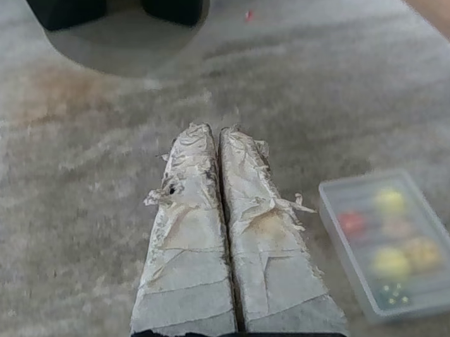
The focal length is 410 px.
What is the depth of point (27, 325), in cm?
75.6
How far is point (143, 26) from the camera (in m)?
1.402
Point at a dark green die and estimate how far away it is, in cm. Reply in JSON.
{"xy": [392, 295], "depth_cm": 67.9}
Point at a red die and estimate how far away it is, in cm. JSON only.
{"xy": [353, 221], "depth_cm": 77.0}
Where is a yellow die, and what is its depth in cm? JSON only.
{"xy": [391, 262], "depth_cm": 71.3}
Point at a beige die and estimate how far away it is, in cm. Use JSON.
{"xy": [397, 228], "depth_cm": 75.4}
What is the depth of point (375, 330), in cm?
69.1
